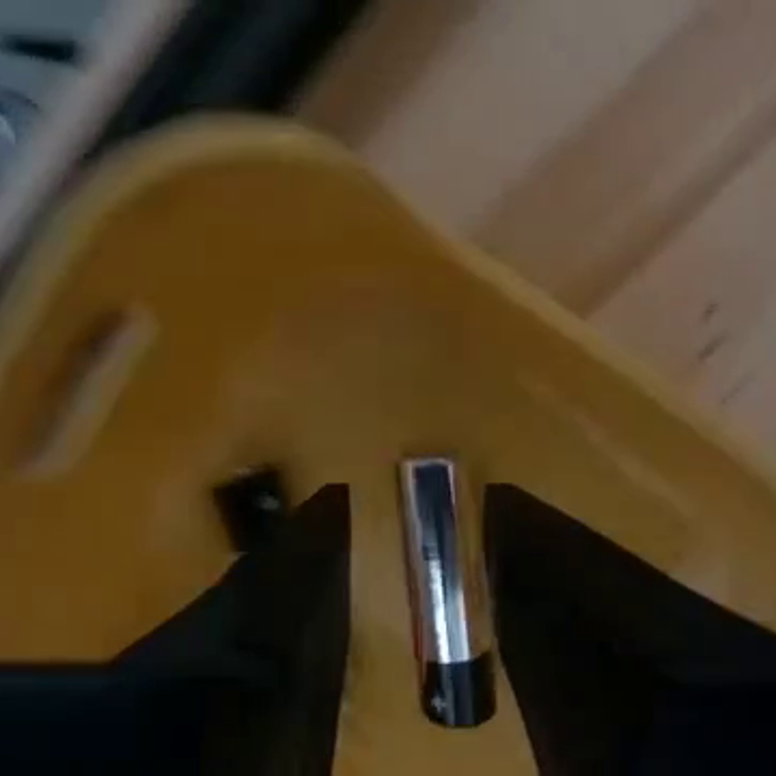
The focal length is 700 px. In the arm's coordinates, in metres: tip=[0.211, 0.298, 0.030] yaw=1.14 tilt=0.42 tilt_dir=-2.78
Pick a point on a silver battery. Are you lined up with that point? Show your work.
Silver battery: at (434, 593)
Spot straight below the gripper: (422, 506)
Gap right in the image ≈ 0.003 m
Gap up in the image ≈ -0.014 m
Image right, in the arm's axes = (cos(yaw), sin(yaw)) = (cos(1.14), sin(1.14)) = (0.418, 0.909)
Image up, in the arm's axes = (-sin(yaw), cos(yaw)) = (-0.909, 0.418)
Move = gap right × image right + gap up × image up = 0.003 × (0.418, 0.909) + (-0.014) × (-0.909, 0.418) = (0.014, -0.003) m
Target = tip + move = (0.211, 0.298) + (0.014, -0.003) = (0.225, 0.295) m
Length of the move = √(0.014² + (-0.003)²) = 0.014 m
Lined up (within 0.02 m)? 0.014 < 0.02, so yes
